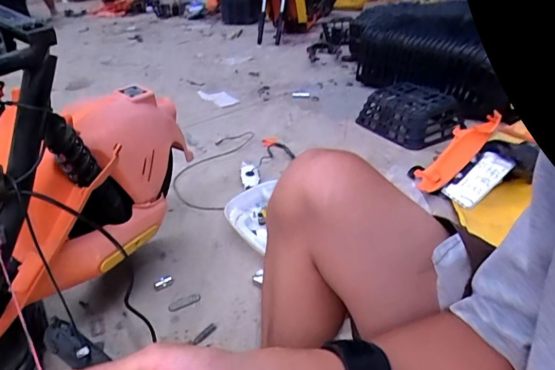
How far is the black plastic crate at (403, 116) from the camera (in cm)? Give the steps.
Endpoints: (355, 119), (463, 119)
Physical size ≈ 38.6 cm
Size in the image = 463 − 355 = 108 px
Focal length ≈ 390 px
Distance from the camera = focal length × physical size ÷ size in the image = 390 × 38.6 ÷ 108 = 139.4 cm
